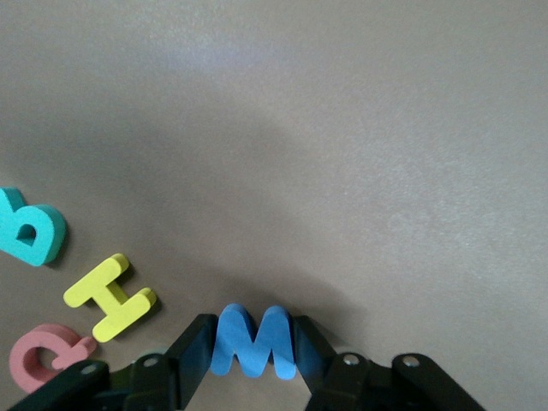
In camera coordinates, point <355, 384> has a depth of 0.101 m.
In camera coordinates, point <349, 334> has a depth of 0.152 m.
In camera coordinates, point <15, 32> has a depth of 0.145 m.
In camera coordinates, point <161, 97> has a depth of 0.145 m.
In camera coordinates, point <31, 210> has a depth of 0.145 m.
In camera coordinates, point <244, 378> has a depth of 0.157 m.
